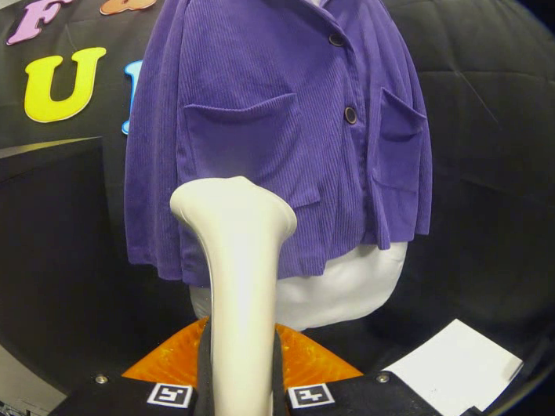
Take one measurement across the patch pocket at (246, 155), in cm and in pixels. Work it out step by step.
True size ≈ 13.6 cm
Edge pixels: (178, 163), (308, 148)
Size in the image = √((308 − 178)² + (163 − 148)²) = 131 px
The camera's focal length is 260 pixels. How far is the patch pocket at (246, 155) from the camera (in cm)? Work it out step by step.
Distance = focal length × true size / size in the image = 260 × 13.6 / 131 = 27.0 cm
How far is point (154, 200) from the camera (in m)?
0.26
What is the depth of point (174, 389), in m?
0.07
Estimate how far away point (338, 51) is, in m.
0.24
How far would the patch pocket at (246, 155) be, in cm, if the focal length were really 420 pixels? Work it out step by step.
Distance = focal length × true size / size in the image = 420 × 13.6 / 131 = 43.6 cm
